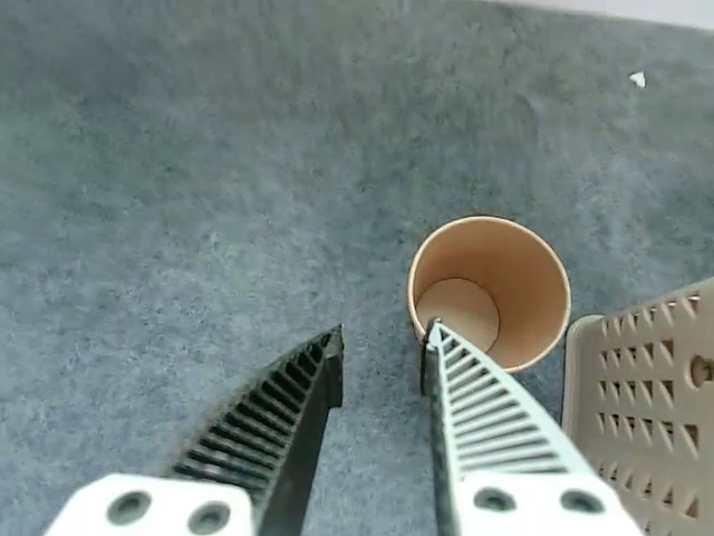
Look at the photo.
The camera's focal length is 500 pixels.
(1) From where this photo was taken, how far away is the surface at (158, 496)? A rough figure will do.
Solution: Roughly 8 centimetres
(2) From where this photo was taken, how far away is the surface at (205, 400)? A rough figure will do.
Solution: Roughly 31 centimetres
(3) Which one is more in the foreground, the surface at (613, 45) or the surface at (644, 367)?
Solution: The surface at (644, 367)
(4) farther from camera: the surface at (572, 388) or the surface at (570, 68)?
Solution: The surface at (570, 68)
(5) Depth of the surface at (36, 421) from the viewer? A rough figure will do.
Solution: Roughly 31 centimetres
